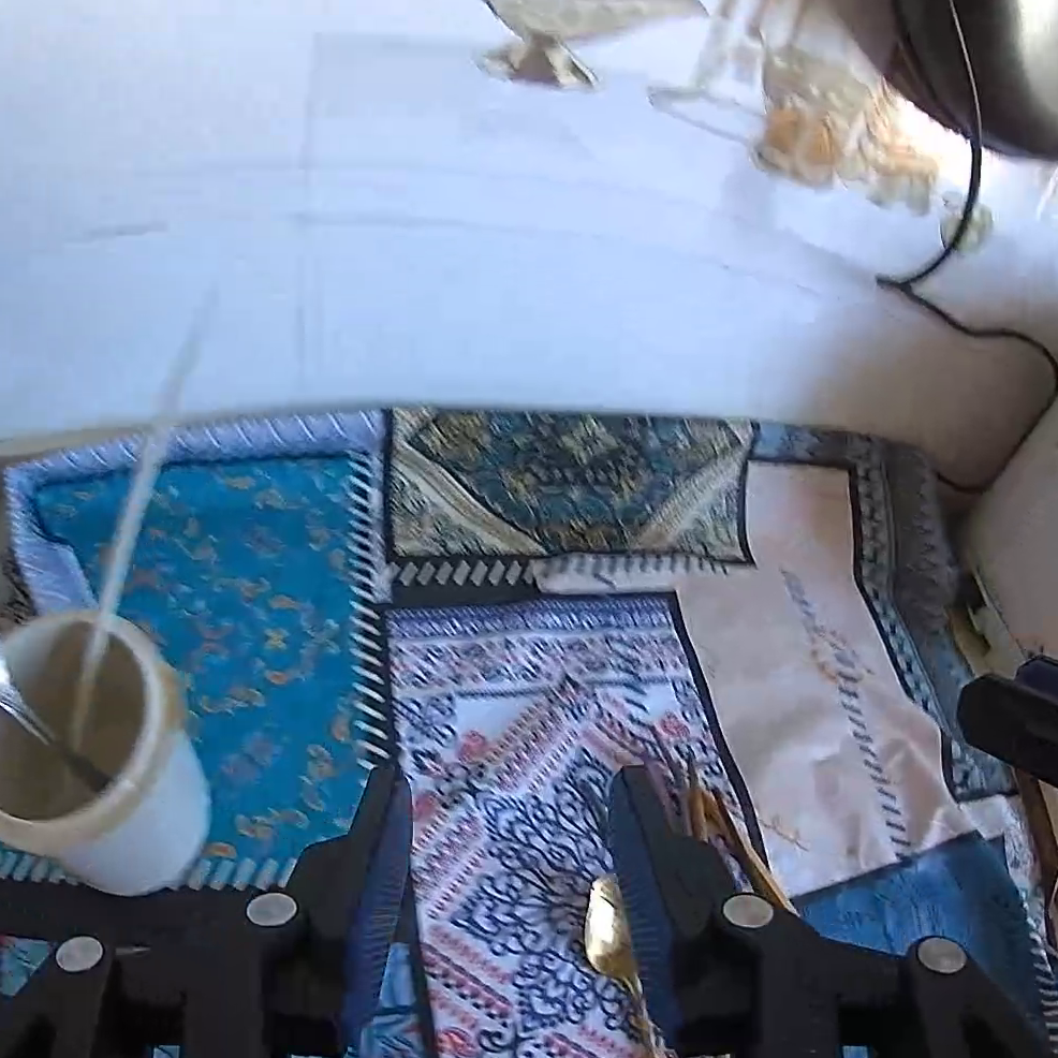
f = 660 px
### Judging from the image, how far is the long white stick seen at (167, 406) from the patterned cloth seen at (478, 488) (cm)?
19.6cm.

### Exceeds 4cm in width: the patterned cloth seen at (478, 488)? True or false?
True.

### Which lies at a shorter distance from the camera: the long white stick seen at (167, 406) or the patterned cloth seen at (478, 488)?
The long white stick.

